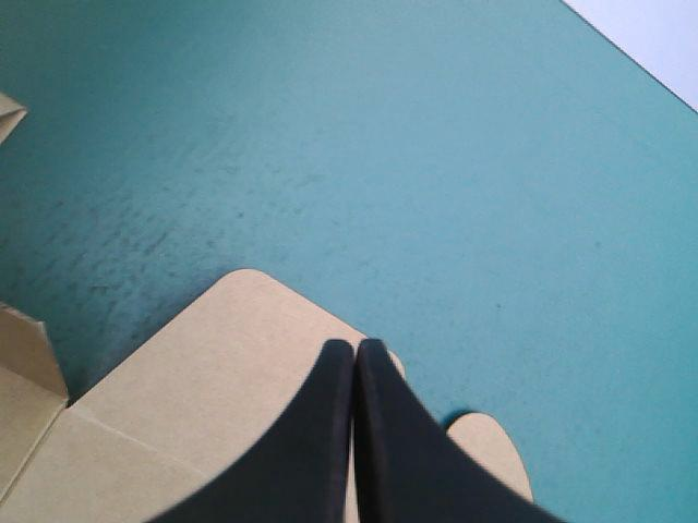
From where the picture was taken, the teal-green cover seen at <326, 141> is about 12.4 inches away.
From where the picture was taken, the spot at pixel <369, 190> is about 12.6 inches away.
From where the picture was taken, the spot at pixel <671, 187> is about 15.6 inches away.
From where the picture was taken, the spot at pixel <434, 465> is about 2.9 inches away.
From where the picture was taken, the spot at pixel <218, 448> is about 11.1 inches away.
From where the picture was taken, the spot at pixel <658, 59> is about 15.9 inches away.
